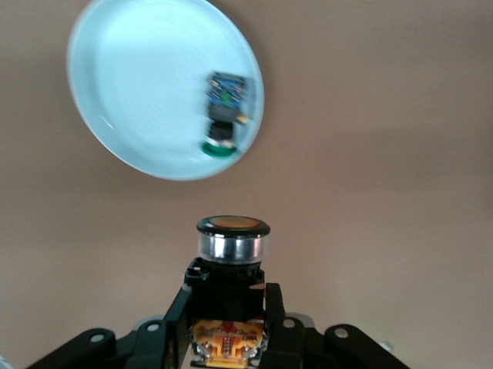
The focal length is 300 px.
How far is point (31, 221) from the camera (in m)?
0.411
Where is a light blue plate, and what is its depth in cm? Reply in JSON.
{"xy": [142, 58], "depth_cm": 28.6}
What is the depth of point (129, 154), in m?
0.331
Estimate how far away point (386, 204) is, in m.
0.361
